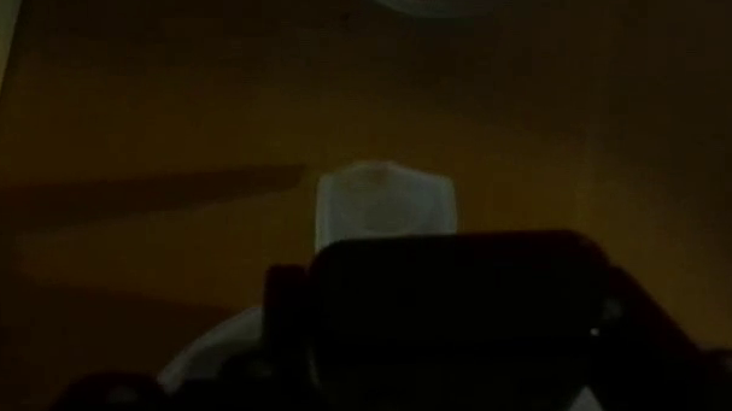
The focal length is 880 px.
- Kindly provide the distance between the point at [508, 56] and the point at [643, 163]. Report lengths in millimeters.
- 65 millimeters.
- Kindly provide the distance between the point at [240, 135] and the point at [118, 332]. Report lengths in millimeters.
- 91 millimeters.
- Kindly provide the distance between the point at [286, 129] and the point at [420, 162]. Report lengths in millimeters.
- 54 millimeters.
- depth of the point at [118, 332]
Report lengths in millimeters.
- 338 millimeters.
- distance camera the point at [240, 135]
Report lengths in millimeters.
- 348 millimeters.
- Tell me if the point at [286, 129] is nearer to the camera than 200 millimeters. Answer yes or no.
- No.
